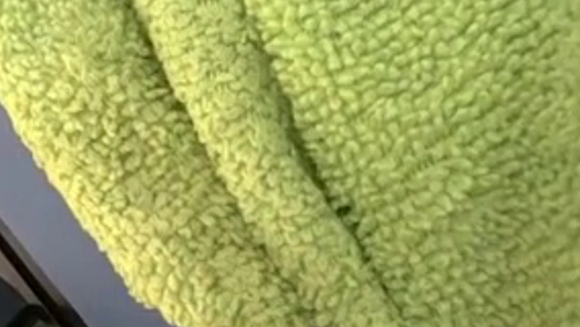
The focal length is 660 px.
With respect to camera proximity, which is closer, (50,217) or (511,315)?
(511,315)

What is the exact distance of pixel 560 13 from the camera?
0.09 meters

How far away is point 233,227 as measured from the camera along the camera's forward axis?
0.10 metres

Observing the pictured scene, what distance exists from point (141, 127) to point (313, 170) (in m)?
0.03

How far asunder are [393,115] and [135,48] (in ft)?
0.14

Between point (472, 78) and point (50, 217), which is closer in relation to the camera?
point (472, 78)

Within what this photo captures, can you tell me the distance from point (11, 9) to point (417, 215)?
0.08 meters

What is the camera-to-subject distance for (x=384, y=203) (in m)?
0.10

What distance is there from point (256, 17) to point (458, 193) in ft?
0.14

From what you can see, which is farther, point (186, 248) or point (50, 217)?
point (50, 217)

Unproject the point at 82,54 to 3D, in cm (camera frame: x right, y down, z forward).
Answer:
(-3.5, -1.8, 11.0)

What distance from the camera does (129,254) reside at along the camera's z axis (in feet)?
0.34

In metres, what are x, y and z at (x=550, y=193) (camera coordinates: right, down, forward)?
(0.032, 0.004, 0.088)

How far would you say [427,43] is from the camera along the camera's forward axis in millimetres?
96

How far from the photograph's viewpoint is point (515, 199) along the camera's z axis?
0.09m

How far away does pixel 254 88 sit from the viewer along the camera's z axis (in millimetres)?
105

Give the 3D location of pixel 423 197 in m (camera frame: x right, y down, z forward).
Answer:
(0.018, 0.005, 0.097)

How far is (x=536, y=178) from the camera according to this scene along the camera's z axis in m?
0.09

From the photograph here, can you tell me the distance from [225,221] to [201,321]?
1.6cm

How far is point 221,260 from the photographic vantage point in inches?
3.91
